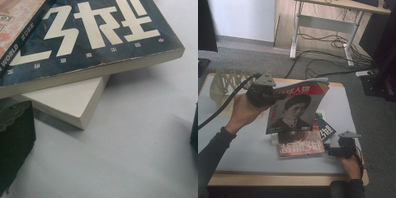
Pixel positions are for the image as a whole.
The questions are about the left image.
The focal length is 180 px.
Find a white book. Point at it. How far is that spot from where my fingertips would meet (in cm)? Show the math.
Where the fingertips would meet: pixel (111, 109), depth: about 11.2 cm
White book: pixel (67, 102), depth: about 8.8 cm
Forward = object depth - fingertip depth = 8.8 - 11.2 = -2.4 cm
Right of the fingertips: about -2.3 cm
Down from the fingertips: about -0.5 cm
Distance = sqrt(forward^2 + right^2 + down^2) = sqrt((-2.4)^2 + (-2.3)^2 + (-0.5)^2) = 3.4 cm
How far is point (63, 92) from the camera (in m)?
0.09
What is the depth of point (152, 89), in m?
0.11
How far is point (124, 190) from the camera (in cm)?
8.6
